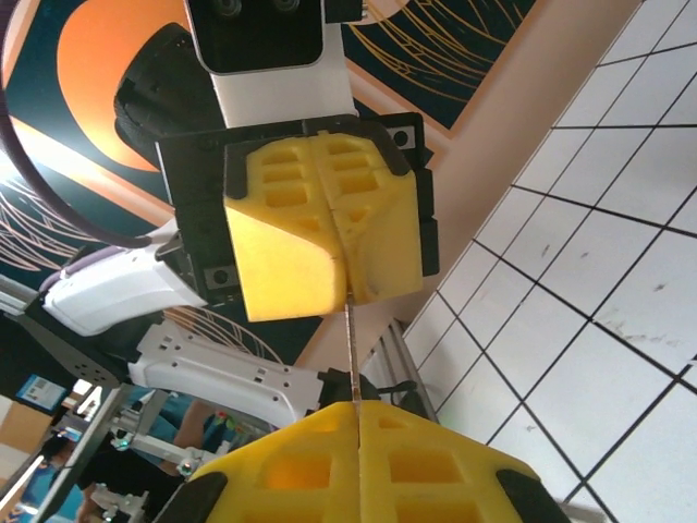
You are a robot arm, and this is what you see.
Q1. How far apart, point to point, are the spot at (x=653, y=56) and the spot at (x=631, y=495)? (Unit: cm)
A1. 49.4

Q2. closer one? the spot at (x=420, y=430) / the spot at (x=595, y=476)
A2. spot at (x=420, y=430)

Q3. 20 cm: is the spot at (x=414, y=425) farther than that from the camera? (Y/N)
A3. N.

